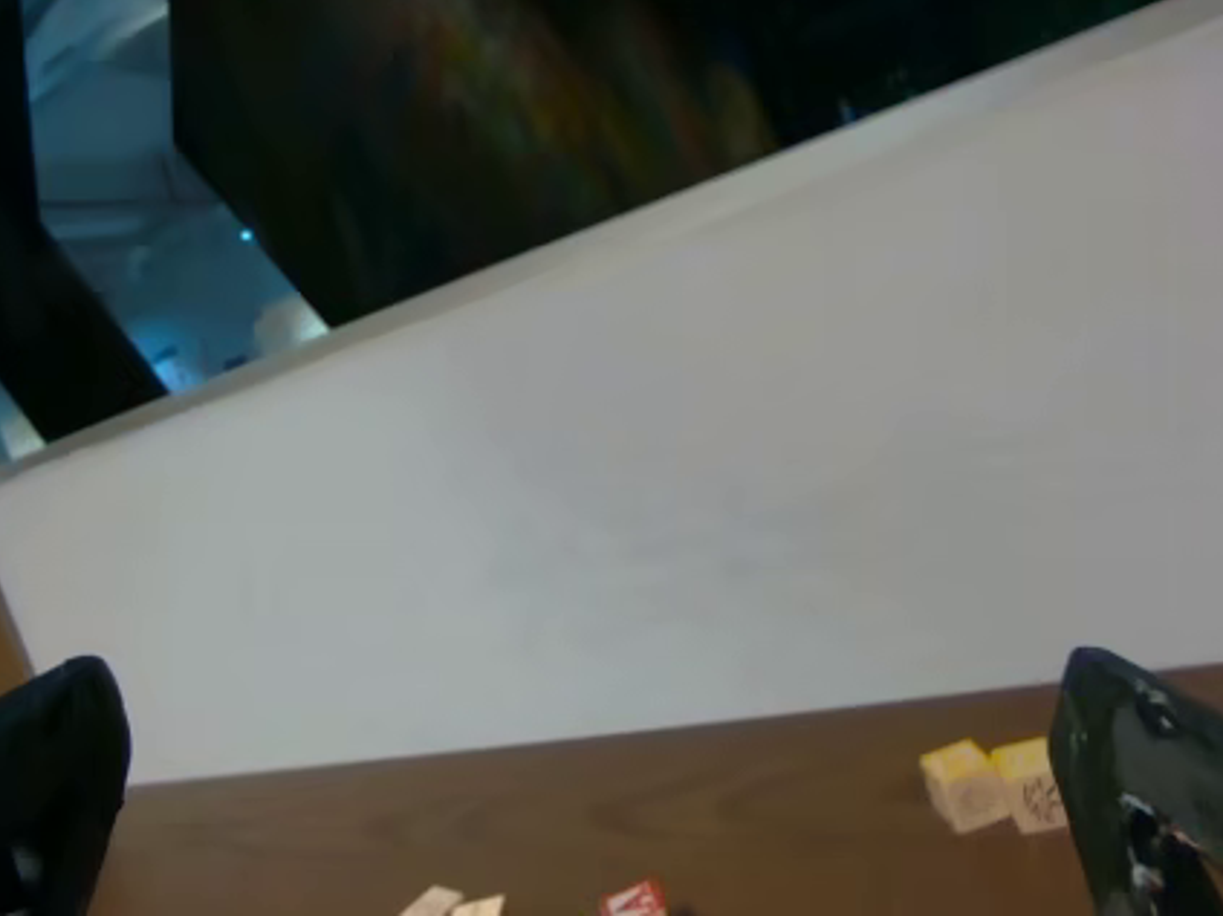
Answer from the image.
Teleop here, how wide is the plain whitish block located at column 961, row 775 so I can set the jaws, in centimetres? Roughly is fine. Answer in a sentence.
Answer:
The plain whitish block located at column 961, row 775 is roughly 4 centimetres across.
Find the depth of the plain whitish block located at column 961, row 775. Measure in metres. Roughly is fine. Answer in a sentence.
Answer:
From the lens, the plain whitish block located at column 961, row 775 is about 0.47 metres away.
